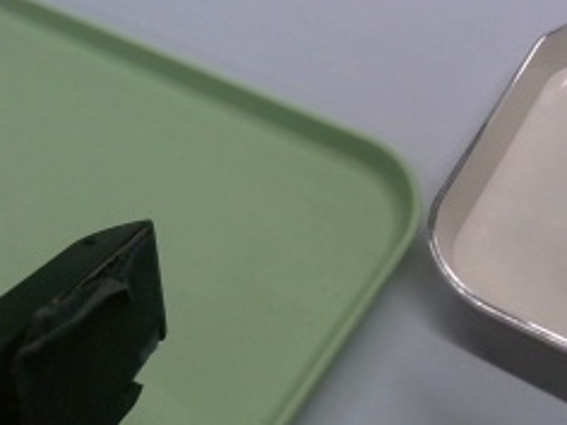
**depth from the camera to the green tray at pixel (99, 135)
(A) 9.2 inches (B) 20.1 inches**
A

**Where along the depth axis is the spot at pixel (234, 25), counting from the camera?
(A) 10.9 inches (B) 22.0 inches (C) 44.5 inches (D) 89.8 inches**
A

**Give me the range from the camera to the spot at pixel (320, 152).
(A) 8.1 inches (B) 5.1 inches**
A

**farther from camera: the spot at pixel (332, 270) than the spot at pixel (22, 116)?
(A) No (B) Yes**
A

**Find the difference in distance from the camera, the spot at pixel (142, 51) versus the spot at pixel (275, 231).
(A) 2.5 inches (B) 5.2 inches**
A

